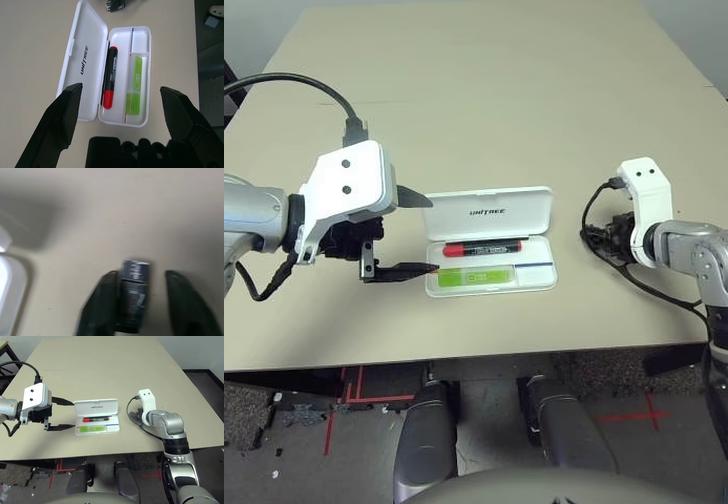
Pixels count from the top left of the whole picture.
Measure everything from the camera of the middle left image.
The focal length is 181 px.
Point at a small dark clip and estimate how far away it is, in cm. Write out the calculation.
Location: (134, 295)
Opposite edges: (129, 332), (135, 260)
Size in the image = √((135 − 129)² + (332 − 260)²) = 72 px
Physical size ≈ 4.5 cm
Depth = focal length × physical size ÷ size in the image = 181 × 4.5 ÷ 72 = 11.3 cm
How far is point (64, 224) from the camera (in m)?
0.136
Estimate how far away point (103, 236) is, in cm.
13.0
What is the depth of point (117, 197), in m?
0.133
